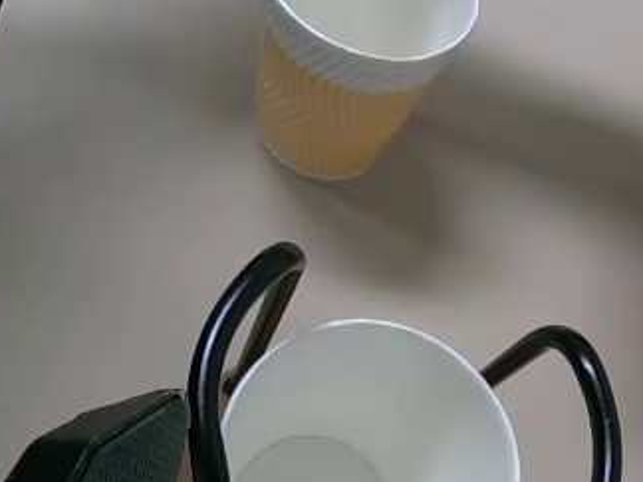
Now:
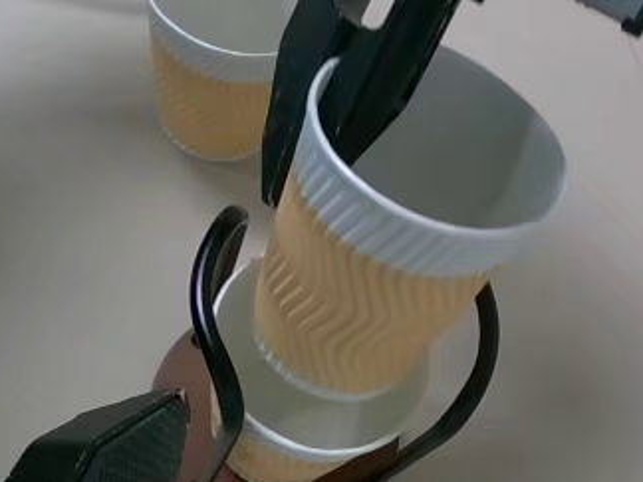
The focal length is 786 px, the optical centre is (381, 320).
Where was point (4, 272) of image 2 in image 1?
[31, 258]
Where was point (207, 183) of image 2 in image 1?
[291, 202]
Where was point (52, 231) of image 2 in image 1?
[99, 221]
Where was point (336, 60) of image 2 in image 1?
moved
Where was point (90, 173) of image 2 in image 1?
[159, 163]
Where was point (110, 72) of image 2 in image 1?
[211, 53]
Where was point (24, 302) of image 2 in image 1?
[45, 298]
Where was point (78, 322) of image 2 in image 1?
[100, 334]
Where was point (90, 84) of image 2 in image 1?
[186, 62]
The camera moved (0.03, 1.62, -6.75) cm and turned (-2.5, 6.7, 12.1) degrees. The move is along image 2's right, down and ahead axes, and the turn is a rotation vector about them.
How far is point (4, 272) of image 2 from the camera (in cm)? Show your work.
Match in image 1: (31, 258)
Lens distortion: small
Without the rotation = (31, 258) rotated by (2.5, -6.7, -12.1) degrees = (-96, 308)
Parallax in x = -96 - 4 = -100 px
Pixels from centre = -96 - 381 = -477 px
Depth = (focal length × move right - pixels from centre × move ahead) / parallax = (786 × 0.03 - (-477) × (-6.75)) / (-100) = (23.58 - 3219.75) / (-100) = -3196.17 / (-100) = 32.0 cm
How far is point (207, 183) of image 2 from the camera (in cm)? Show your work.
Match in image 1: (291, 202)
Lens distortion: small
Without the rotation = (291, 202) rotated by (2.5, -6.7, -12.1) degrees = (169, 196)
Parallax in x = 169 - 207 = -38 px
Pixels from centre = 169 - 381 = -212 px
Depth = (focal length × move right - pixels from centre × move ahead) / parallax = (786 × 0.03 - (-212) × (-6.75)) / (-38) = (23.58 - 1431) / (-38) = -1407.42 / (-38) = 37.0 cm
